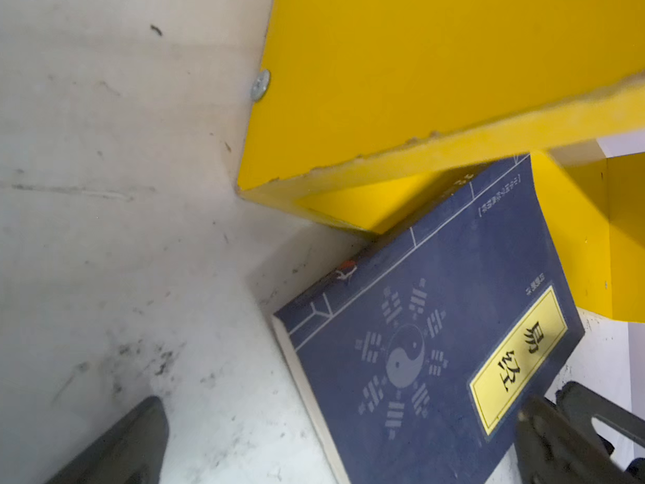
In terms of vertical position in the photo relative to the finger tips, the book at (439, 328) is further up.
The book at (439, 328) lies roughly 8 centimeters from the fingertips.
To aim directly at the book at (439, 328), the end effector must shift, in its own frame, down.
